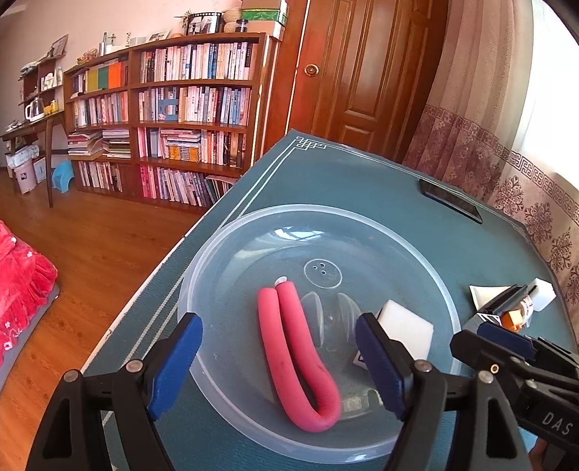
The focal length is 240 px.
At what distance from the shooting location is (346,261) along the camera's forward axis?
240mm

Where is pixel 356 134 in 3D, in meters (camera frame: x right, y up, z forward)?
(0.367, 0.550, 1.209)

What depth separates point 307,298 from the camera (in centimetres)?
19.7

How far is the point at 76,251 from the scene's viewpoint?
1.038 metres

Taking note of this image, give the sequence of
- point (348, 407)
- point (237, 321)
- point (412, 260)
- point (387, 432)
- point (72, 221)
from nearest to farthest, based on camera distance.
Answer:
point (387, 432), point (348, 407), point (237, 321), point (412, 260), point (72, 221)

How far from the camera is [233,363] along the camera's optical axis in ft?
0.471

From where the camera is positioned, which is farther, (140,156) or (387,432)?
(140,156)

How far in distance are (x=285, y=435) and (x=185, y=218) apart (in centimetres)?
149.3

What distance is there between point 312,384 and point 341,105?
1297 mm

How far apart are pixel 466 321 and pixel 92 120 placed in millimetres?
2088

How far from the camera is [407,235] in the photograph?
31.0cm

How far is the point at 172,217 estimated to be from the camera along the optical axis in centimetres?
141.3

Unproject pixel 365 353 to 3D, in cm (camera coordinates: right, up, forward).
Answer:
(3.4, -5.1, 9.3)

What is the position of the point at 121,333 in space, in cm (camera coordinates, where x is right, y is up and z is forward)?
(-13.1, -7.5, 14.6)

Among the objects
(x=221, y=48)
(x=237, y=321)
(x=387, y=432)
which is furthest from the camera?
(x=221, y=48)

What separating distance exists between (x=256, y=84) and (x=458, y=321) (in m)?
1.169

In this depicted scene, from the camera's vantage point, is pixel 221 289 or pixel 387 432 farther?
pixel 221 289

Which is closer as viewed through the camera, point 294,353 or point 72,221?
point 294,353

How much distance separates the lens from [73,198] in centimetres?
141.5

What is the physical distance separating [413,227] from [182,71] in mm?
1338

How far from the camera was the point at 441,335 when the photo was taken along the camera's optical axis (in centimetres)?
16.4

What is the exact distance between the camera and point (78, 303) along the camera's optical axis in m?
0.813

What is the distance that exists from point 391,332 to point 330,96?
1.256m
